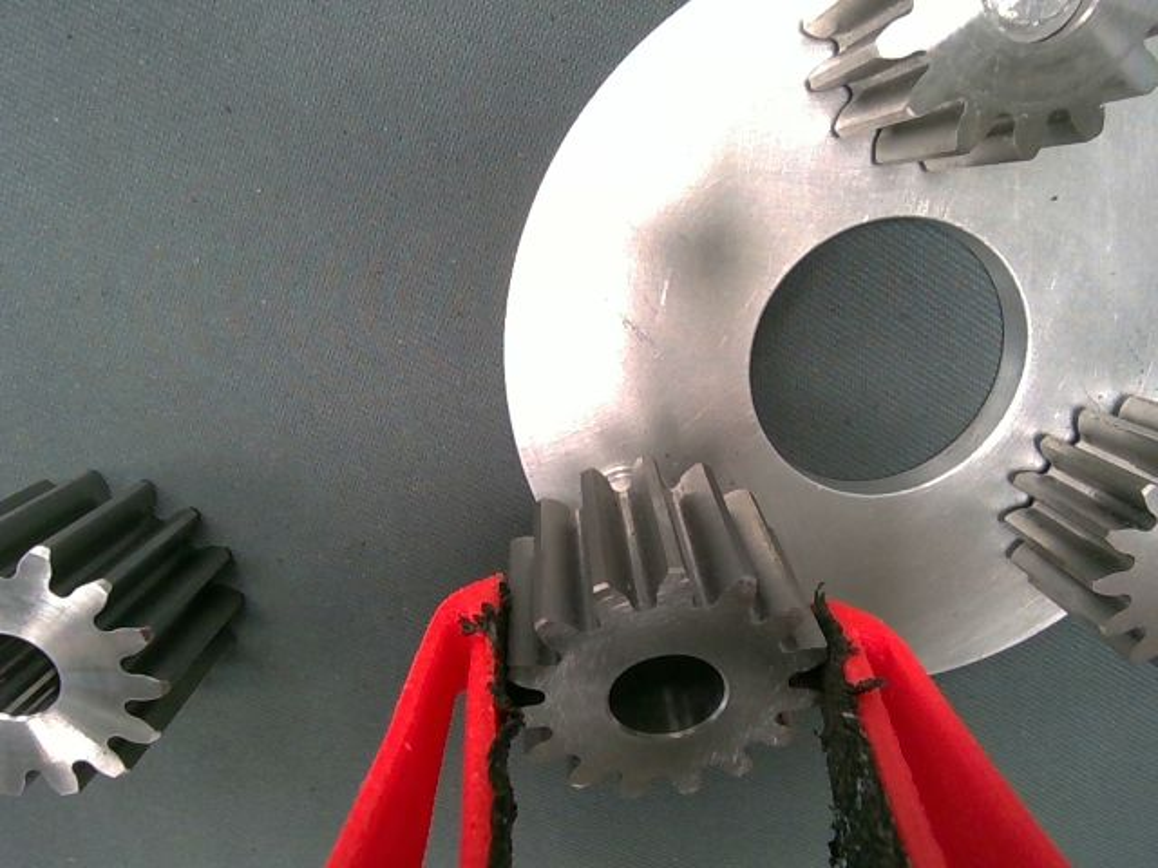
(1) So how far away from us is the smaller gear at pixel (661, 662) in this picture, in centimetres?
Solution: 9.4
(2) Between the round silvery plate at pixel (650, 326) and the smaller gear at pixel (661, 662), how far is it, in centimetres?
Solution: 5.9
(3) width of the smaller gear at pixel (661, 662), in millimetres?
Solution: 38
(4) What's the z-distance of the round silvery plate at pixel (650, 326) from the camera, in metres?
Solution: 0.126
